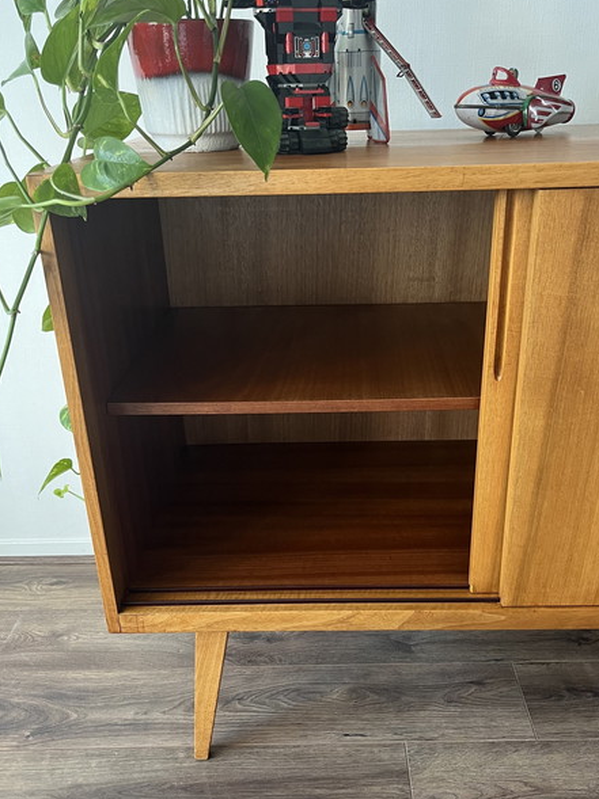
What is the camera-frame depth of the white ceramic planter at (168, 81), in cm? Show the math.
Opposite edges: (196, 19), (197, 152)
Physical size across the view ~ 13.6 cm
Size in the image = sqrt((197 - 196)**2 + (152 - 19)**2) = 133 px
Focal length ~ 760 px
Distance = focal length * physical size / size in the image = 760 * 13.6 / 133 = 77.7 cm
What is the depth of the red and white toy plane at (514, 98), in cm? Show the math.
Opposite edges: (454, 105), (575, 108)
Physical size across the view ~ 14.5 cm
Size in the image = sqrt((575 - 454)**2 + (108 - 105)**2) = 121 px
Distance = focal length * physical size / size in the image = 760 * 14.5 / 121 = 91.1 cm
